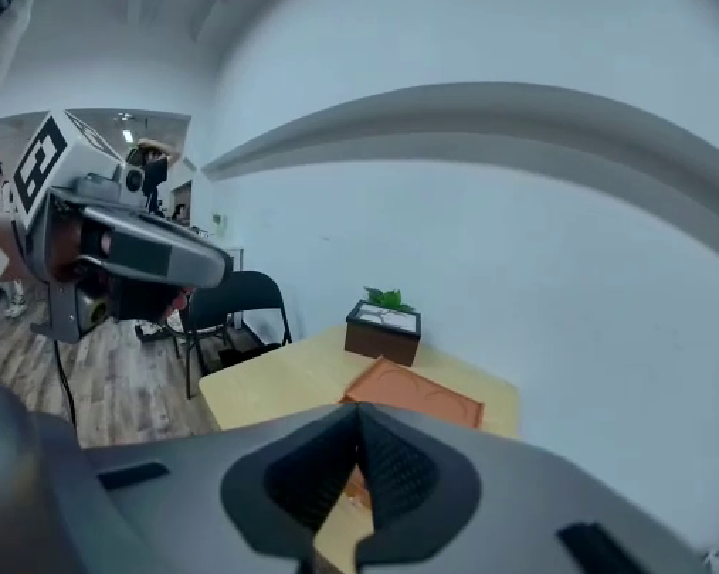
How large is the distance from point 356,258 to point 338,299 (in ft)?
0.750

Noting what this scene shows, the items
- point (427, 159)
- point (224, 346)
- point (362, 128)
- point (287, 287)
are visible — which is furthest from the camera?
point (224, 346)

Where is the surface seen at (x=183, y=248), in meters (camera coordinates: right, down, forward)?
(-0.104, -0.024, 0.105)

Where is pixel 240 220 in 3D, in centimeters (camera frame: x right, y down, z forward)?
(-104.1, -59.4, 170.2)

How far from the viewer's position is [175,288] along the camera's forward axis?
135mm

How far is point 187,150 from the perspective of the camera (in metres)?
2.092

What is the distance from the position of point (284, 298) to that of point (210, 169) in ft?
6.887

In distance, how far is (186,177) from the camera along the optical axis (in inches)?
120.94

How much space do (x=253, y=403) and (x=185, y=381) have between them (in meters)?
1.320

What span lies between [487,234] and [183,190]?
516.2cm

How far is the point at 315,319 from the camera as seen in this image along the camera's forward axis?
3.752 feet

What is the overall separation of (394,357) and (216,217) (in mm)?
2277

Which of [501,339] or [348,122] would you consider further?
[348,122]

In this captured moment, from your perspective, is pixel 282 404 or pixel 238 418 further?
pixel 282 404

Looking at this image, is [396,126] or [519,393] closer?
[519,393]

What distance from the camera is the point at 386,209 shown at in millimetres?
770

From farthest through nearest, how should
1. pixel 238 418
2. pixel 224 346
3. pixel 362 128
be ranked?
pixel 224 346
pixel 362 128
pixel 238 418

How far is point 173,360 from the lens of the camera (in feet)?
4.273

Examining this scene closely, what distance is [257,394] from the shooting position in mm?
411

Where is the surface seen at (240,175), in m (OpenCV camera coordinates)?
(-1.038, -0.993, 1.628)

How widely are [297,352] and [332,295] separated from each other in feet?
1.543

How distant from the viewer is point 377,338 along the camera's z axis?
58.2cm

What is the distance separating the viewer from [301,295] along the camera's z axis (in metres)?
1.206
